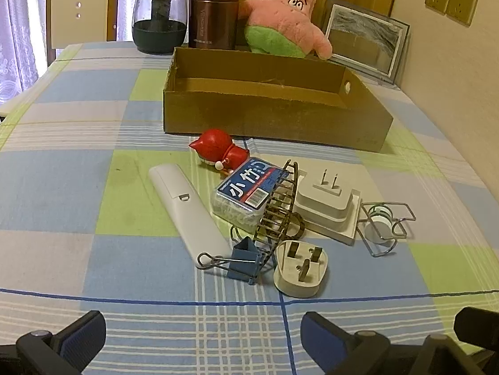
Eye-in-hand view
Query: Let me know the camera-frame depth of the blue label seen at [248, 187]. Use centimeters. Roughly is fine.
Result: About 34 cm.
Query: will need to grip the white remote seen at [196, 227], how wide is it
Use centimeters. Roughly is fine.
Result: Close to 4 cm.
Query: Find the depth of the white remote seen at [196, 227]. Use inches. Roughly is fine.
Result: Roughly 13 in.
